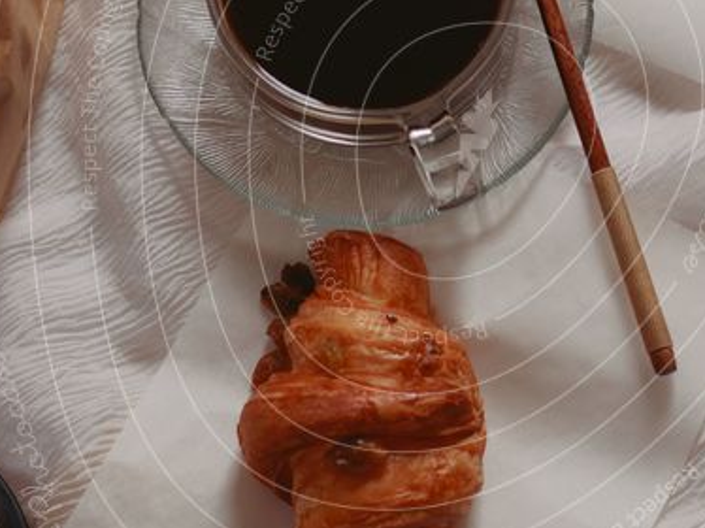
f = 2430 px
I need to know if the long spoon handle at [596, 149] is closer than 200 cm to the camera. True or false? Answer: True.
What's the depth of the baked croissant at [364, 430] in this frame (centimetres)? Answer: I'd say 71.6 cm.
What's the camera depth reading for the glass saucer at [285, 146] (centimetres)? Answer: About 74.7 cm from the camera.
